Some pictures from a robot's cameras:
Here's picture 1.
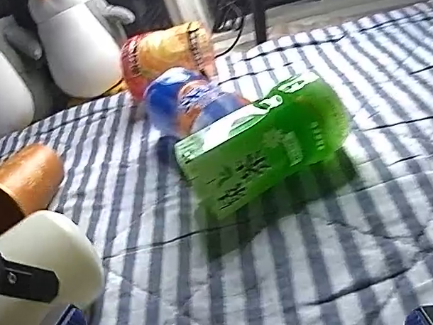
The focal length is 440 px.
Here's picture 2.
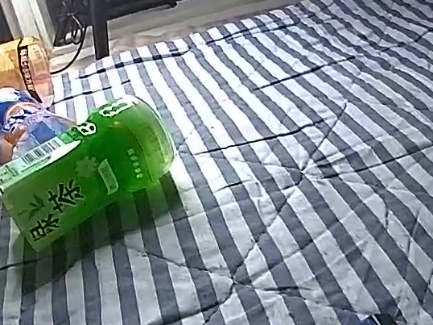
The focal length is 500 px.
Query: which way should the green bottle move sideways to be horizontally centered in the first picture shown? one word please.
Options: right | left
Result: left
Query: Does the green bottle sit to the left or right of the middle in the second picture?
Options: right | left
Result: left
